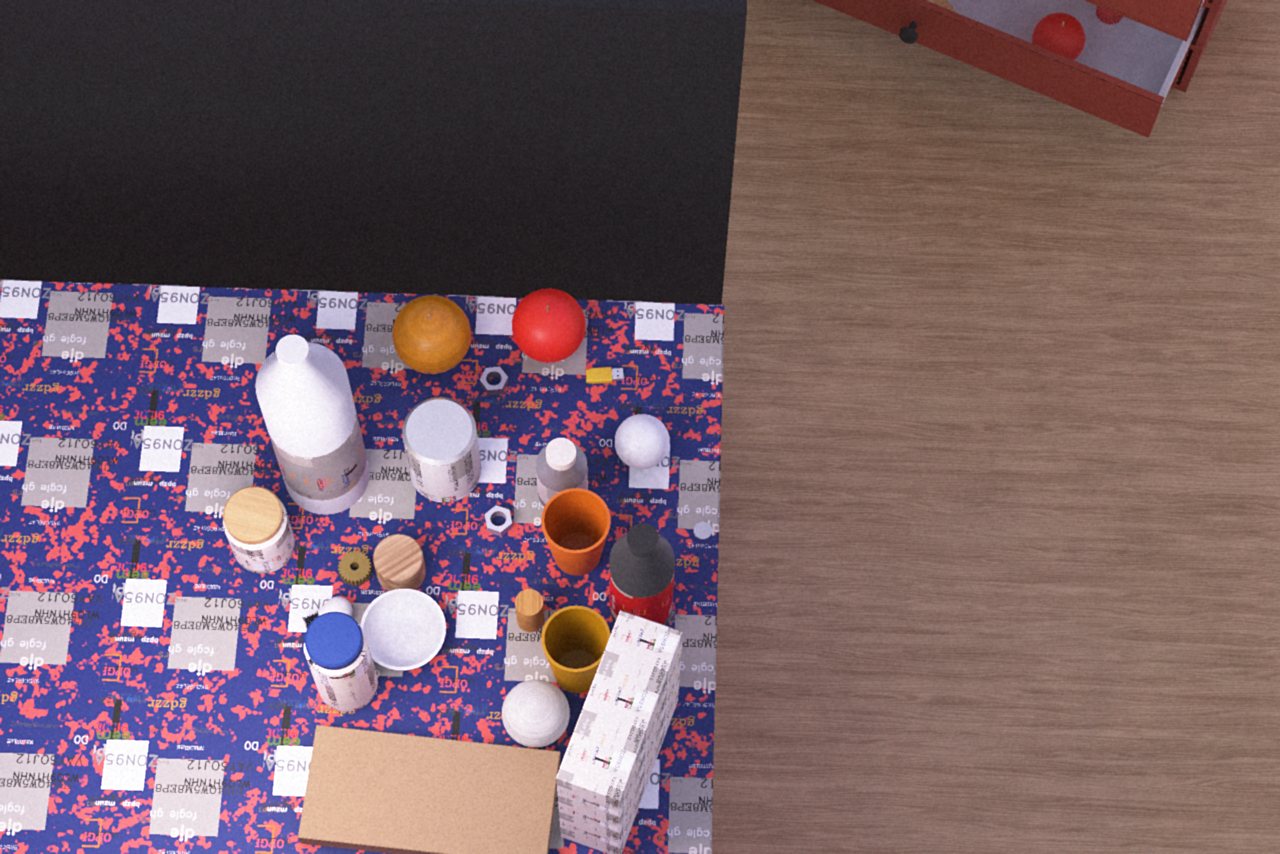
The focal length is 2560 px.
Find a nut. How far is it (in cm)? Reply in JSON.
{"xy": [495, 513], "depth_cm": 263.2}
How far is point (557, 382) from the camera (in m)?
2.700
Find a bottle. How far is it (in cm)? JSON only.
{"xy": [560, 469], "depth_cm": 255.4}
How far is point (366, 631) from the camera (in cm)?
256.9
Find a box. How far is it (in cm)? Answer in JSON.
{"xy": [427, 795], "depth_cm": 249.9}
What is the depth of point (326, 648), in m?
2.429
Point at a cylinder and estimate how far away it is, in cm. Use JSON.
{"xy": [529, 610], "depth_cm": 254.5}
